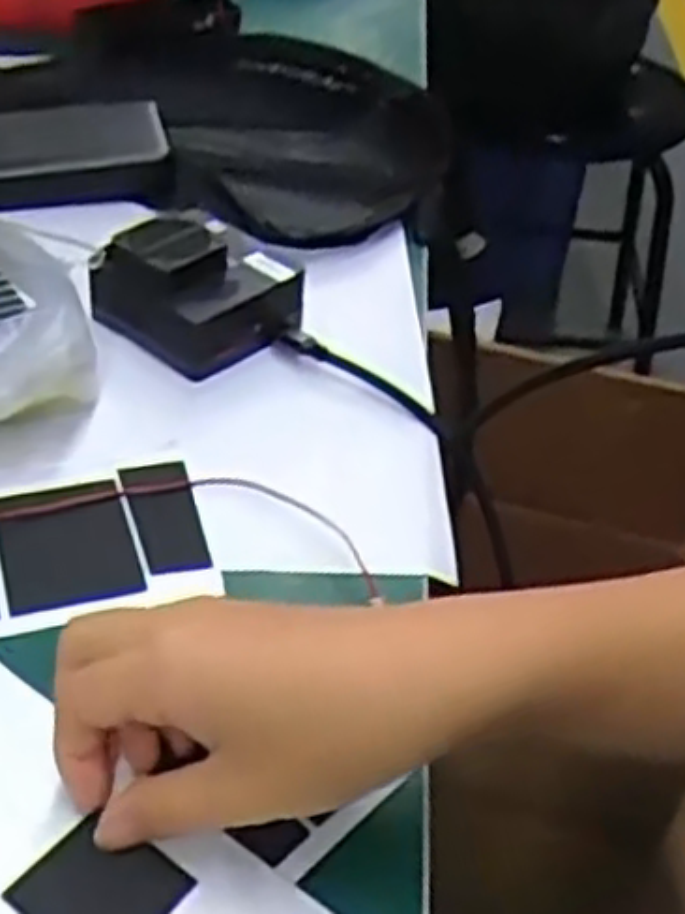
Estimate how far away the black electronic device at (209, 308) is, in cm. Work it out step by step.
Edges: (90, 297), (303, 297)
True size ≈ 9.8 cm
Size in pixels = 303 − 90 = 213 px
Focal length ≈ 1180 px
Depth = focal length × true size ÷ size in pixels = 1180 × 9.8 ÷ 213 = 54.3 cm
